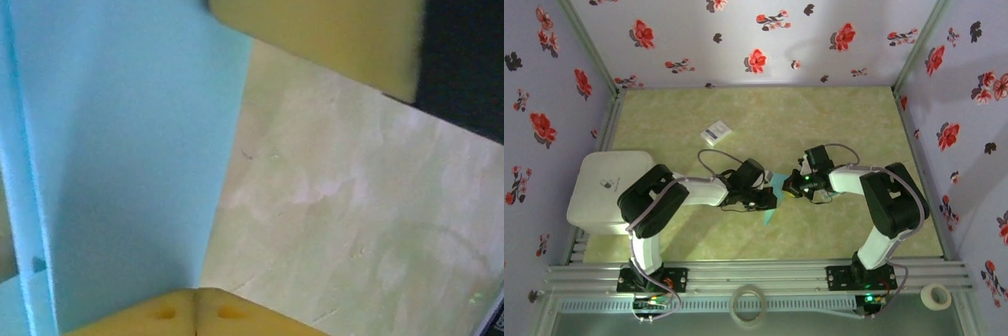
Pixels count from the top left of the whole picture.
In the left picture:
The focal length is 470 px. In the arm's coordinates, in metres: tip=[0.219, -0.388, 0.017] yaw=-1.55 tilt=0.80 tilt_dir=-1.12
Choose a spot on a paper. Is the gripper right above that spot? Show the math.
Paper: at (120, 90)
Going straight down, the gripper lands at: (187, 279)
Error right in the picture ≈ -0.017 m
Error up in the picture ≈ 0.040 m
Picture right, in the arm's axes = (cos(yaw), sin(yaw)) = (cos(-1.55), sin(-1.55)) = (0.021, -1.000)
Picture up, in the arm's axes = (-sin(yaw), cos(yaw)) = (1.000, 0.021)
Move = error right * picture right + error up * picture up = -0.017 * (0.021, -1.000) + 0.040 * (1.000, 0.021) = (0.040, 0.018) m
New position = tip + move = (0.219, -0.388) + (0.040, 0.018) = (0.259, -0.370) m
Length of the move = sqrt(0.040^2 + 0.018^2) = 0.044 m
Lined up (within 0.02 m)? 0.044 >= 0.02, so no
